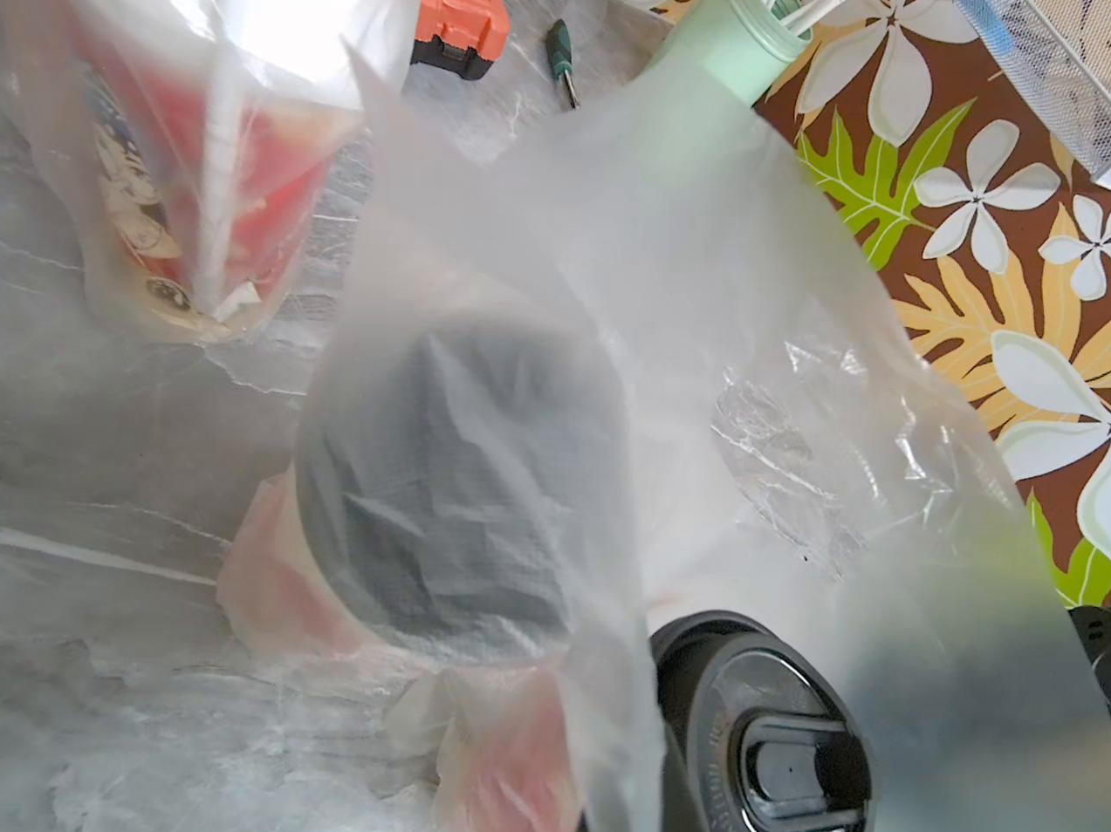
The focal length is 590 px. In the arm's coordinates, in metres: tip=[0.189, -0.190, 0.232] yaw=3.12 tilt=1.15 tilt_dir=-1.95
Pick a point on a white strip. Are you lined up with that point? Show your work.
White strip: at (12, 539)
Spot straight below the gripper: (310, 794)
Error right in the image ≈ -0.124 m
Error up in the image ≈ 0.074 m
Image right, in the arm's axes = (cos(yaw), sin(yaw)) = (cos(3.12), sin(3.12)) = (-1.000, 0.022)
Image up, in the arm's axes = (-sin(yaw), cos(yaw)) = (-0.022, -1.000)
Move = error right × image right + error up × image up = -0.124 × (-1.000, 0.022) + 0.074 × (-0.022, -1.000) = (0.122, -0.077) m
New position = tip + move = (0.189, -0.190) + (0.122, -0.077) = (0.311, -0.267) m
Distance to move = √(0.122² + (-0.077)²) = 0.144 m
Lined up (within 0.02 m)? 0.144 ≥ 0.02, so no
